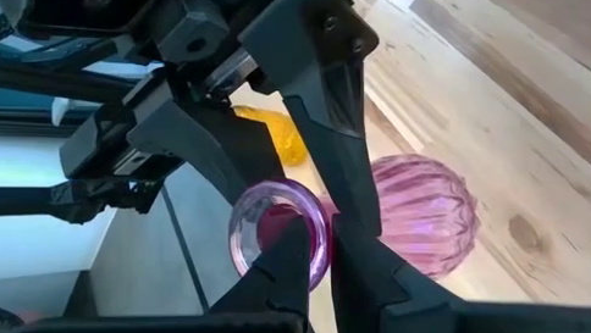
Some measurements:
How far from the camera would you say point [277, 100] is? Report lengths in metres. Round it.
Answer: 0.52m
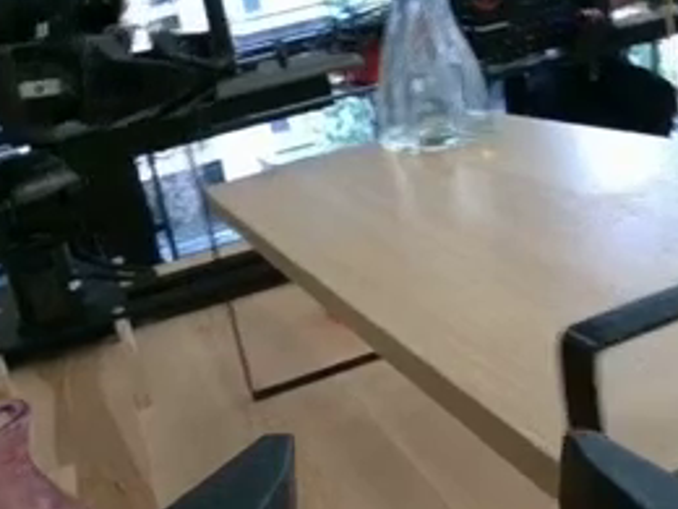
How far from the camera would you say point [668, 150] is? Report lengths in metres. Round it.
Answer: 0.39m
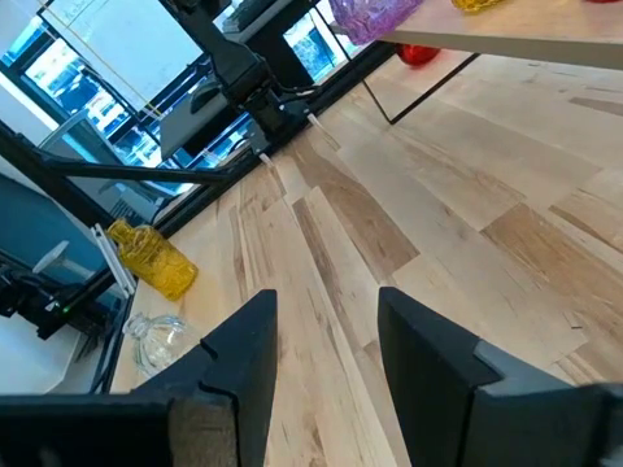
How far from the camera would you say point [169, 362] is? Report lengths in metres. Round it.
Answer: 0.41m
